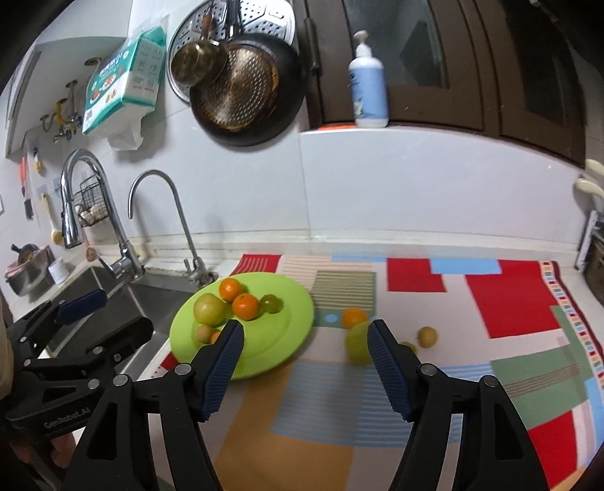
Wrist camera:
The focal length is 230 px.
Point x=247, y=245 vs point x=310, y=199, which is nearer the lens? Tell me briefly.
Answer: Should be point x=310, y=199.
What's the range from the camera to point x=384, y=147 (metres)? A rough figure will do. Tell me briefly.
Answer: Roughly 0.34 m.
Camera-to-point x=254, y=376 range (metres)? A rough figure will do. Tell me briefly.
Answer: Point x=254, y=376 sits about 0.25 m away.
Tell me the distance from the viewpoint to point x=145, y=318. (in metres) A rough figure will do. Tell me briefly.
Answer: Depth: 0.12 m.
What's the distance from my viewpoint to point x=334, y=104 (metres)? A rough figure will do. Tell me briefly.
Answer: It's about 0.38 m away.
